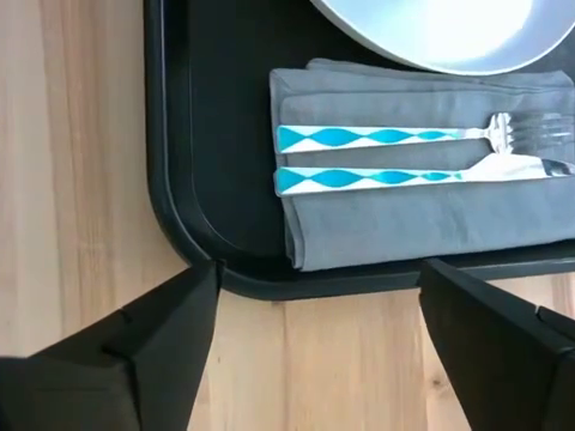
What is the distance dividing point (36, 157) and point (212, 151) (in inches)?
3.40

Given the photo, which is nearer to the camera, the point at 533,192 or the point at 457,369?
the point at 457,369

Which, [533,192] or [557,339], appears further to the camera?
[533,192]

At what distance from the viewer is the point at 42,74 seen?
0.195m

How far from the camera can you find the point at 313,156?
0.692 feet

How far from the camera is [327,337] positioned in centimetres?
23.0

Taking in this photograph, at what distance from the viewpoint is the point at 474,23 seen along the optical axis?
0.857 ft

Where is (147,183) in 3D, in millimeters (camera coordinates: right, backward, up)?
(-68, -190, 15)

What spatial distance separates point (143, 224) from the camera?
205 millimetres

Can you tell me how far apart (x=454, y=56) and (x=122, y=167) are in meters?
0.213

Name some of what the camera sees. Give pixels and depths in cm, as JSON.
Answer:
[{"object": "grey napkin", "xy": [436, 222], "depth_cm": 23.1}, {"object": "fork", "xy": [413, 135], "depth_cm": 23.0}, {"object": "knife", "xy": [413, 177], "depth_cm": 22.8}]

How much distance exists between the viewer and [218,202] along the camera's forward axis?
0.701 ft

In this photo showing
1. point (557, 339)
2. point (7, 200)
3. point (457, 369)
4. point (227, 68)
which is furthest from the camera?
point (227, 68)

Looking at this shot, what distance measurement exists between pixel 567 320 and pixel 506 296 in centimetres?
1.2

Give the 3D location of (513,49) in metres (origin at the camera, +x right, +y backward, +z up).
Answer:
(0.153, -0.260, 0.112)

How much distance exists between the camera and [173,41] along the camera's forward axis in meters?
0.204

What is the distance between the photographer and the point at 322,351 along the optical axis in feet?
0.751

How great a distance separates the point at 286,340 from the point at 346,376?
0.146ft
